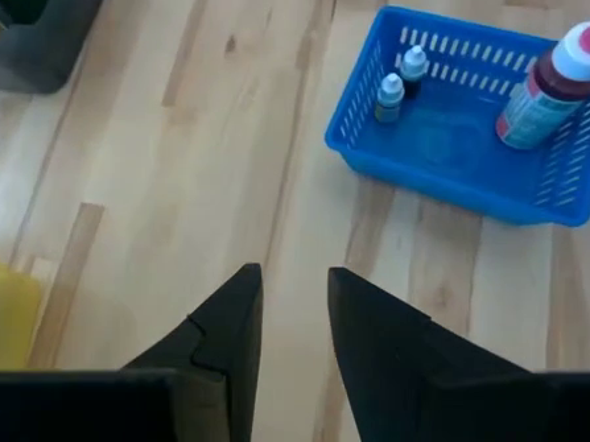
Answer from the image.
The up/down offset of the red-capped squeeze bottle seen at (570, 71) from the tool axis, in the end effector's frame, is 47 mm up.
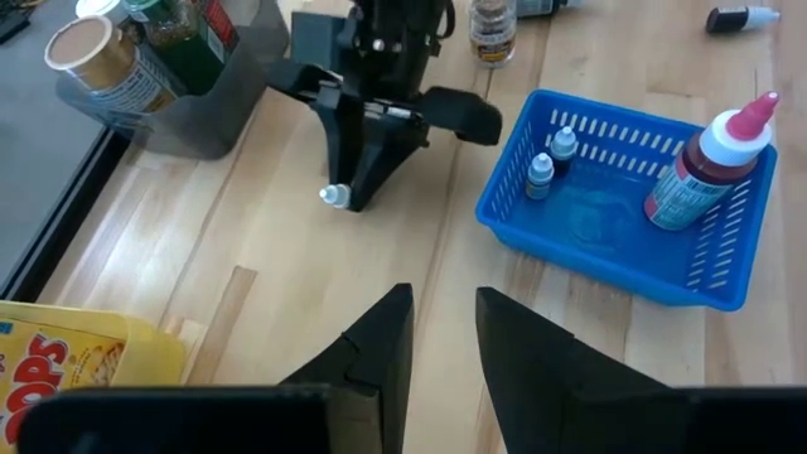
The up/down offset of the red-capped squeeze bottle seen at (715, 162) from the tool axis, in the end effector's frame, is 16 mm up.
